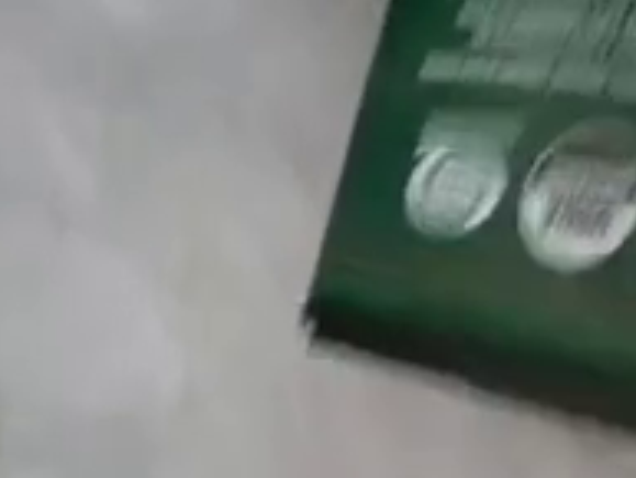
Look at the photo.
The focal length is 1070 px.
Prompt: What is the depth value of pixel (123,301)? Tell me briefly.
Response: Pixel (123,301) appears at a camera distance of 20.4cm.

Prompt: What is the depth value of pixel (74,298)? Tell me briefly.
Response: Pixel (74,298) appears at a camera distance of 21.5cm.

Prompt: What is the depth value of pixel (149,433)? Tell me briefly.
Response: Pixel (149,433) appears at a camera distance of 18.9cm.

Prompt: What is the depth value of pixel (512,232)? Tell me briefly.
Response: Pixel (512,232) appears at a camera distance of 10.7cm.

